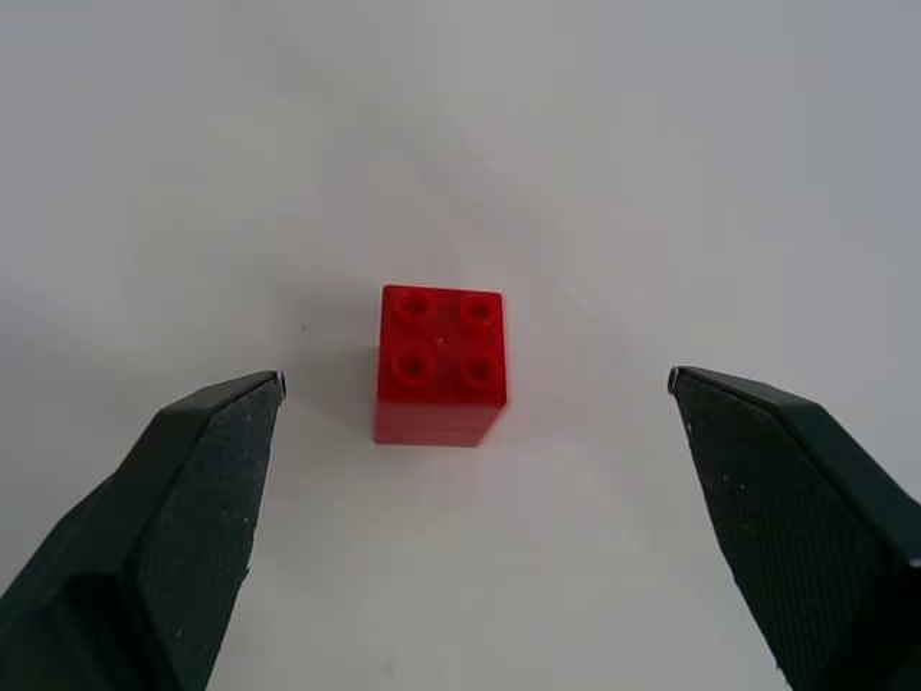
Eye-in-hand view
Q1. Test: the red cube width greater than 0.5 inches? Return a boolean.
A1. True

